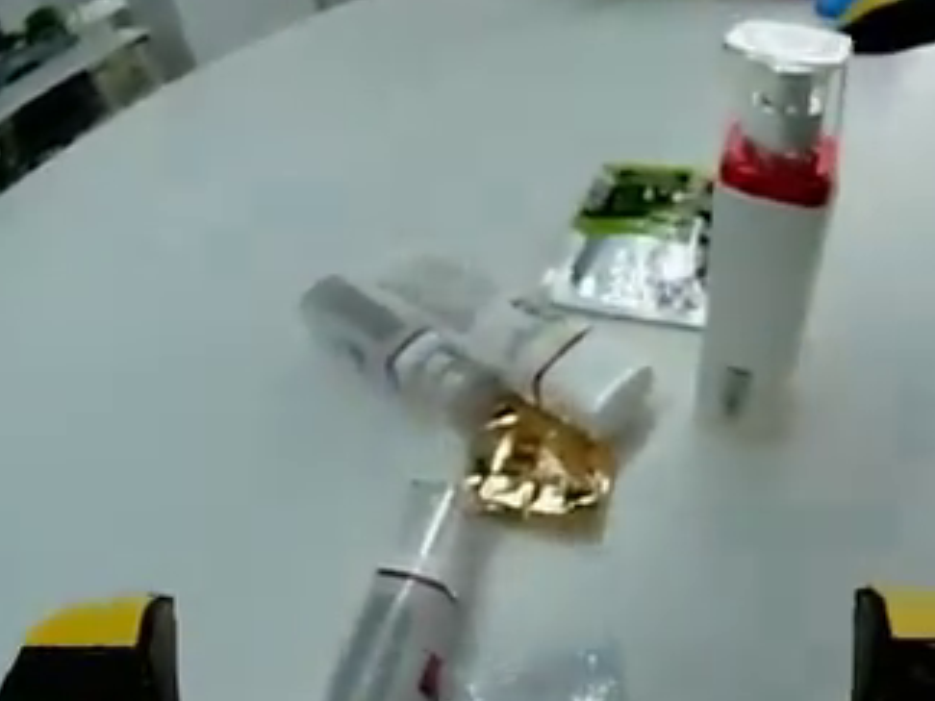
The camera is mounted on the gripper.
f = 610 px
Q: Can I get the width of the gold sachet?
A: 6.3 cm
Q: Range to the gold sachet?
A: 25.2 cm
